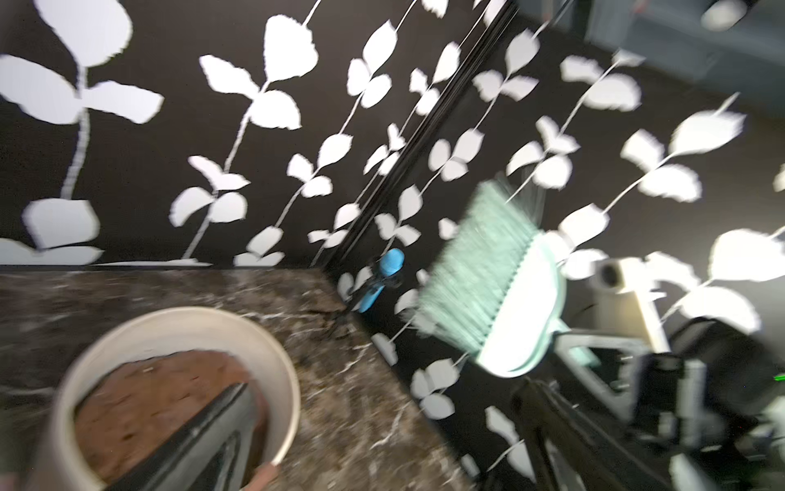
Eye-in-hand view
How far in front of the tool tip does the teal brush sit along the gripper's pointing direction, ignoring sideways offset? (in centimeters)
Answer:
Looking down the gripper's axis, the fingertips are behind the teal brush by 11.2 cm.
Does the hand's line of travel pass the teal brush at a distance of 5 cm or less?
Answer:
no
